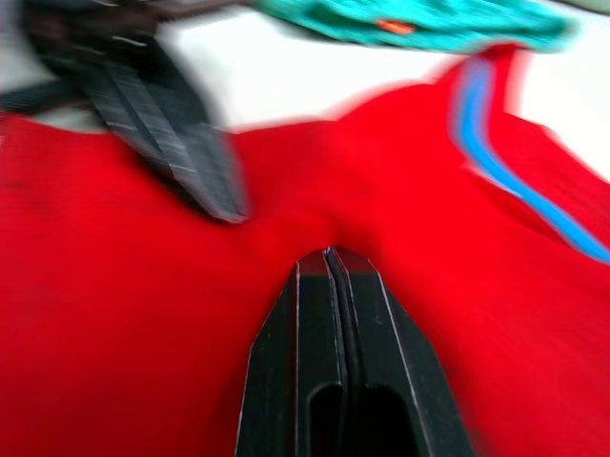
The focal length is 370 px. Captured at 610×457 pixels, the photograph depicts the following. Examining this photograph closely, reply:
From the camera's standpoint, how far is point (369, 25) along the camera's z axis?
0.750 feet

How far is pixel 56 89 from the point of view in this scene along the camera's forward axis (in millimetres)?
131

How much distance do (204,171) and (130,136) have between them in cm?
2.9

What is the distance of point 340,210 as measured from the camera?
4.15 inches

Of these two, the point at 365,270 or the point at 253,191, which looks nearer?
the point at 365,270

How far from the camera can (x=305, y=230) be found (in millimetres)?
102

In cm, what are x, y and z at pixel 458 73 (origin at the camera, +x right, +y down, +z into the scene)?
(6.9, -6.8, 16.6)

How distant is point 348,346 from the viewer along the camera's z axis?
0.198 feet

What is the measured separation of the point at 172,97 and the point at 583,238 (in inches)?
5.49

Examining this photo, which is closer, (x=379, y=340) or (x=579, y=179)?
(x=379, y=340)

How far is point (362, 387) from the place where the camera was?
0.056 m

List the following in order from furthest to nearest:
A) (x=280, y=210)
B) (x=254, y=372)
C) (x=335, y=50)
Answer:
(x=335, y=50) > (x=280, y=210) > (x=254, y=372)

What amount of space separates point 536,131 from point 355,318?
0.451 ft

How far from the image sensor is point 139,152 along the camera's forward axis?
11.7 centimetres

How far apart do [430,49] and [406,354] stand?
22.9 centimetres

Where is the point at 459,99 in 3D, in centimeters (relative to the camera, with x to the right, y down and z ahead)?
(6.5, -5.3, 15.6)

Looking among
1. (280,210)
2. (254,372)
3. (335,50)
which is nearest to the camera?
(254,372)

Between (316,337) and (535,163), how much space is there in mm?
124

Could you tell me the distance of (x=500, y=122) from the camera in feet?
0.505

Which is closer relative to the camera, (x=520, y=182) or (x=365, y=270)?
(x=365, y=270)

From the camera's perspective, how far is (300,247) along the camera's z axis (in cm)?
10.0

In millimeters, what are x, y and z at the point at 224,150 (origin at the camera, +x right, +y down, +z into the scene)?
(-26, -24, 119)

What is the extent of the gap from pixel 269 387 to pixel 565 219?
0.116m
